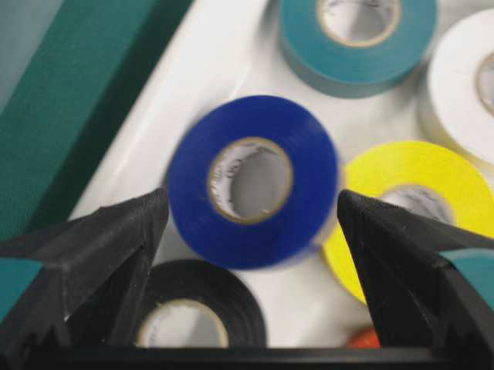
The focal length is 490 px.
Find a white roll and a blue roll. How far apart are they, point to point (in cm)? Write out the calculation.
White roll: at (457, 86), depth: about 21.1 cm
Blue roll: at (232, 242), depth: about 19.3 cm
Gap across the image: about 11.6 cm
Depth gap = 21.1 - 19.3 = 1.8 cm
Total distance = sqrt(gap across the image^2 + depth gap^2) = sqrt(11.6^2 + 1.8^2) = 11.7 cm
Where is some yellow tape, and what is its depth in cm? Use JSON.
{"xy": [390, 166], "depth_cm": 20.6}
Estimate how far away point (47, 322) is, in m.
0.089
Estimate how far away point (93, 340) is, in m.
0.122
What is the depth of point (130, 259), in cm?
13.9
